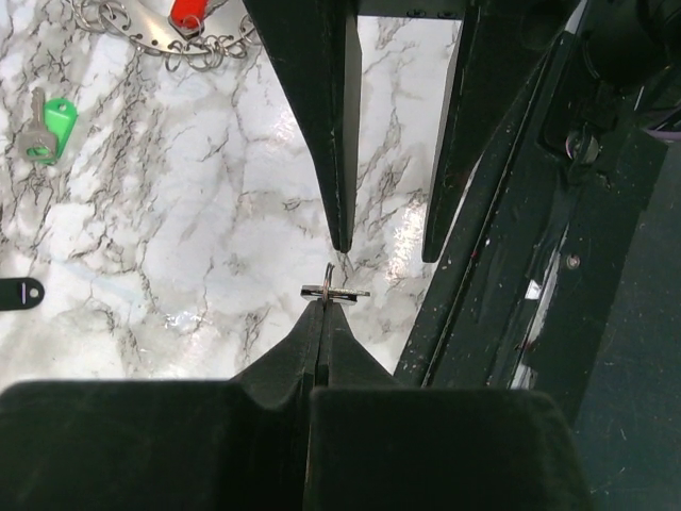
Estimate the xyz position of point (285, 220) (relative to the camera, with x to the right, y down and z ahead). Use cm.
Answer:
(-4.3, -3.0, 31.4)

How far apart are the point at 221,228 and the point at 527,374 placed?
26.2 cm

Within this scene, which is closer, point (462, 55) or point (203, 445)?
point (203, 445)

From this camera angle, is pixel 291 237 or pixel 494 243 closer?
pixel 291 237

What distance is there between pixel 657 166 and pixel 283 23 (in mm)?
402

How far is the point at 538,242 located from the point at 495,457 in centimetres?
34.9

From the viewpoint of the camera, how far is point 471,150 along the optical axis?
105 millimetres

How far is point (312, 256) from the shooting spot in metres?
0.314

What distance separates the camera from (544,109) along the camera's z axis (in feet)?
1.169

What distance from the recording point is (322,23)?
86 millimetres

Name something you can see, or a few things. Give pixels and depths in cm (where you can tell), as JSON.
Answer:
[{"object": "green key", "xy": [48, 130], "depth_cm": 29.2}, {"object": "red-headed key", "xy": [186, 13]}, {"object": "keyring", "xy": [118, 28]}]

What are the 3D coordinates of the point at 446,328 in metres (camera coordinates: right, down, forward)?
(0.081, 0.054, 0.330)

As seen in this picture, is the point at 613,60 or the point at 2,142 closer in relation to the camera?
the point at 2,142

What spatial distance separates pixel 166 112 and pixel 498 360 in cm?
31.8

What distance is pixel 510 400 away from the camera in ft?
0.108

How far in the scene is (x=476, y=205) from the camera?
1.126 feet

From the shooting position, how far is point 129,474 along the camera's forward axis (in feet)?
0.097

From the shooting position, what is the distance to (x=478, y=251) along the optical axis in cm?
33.8
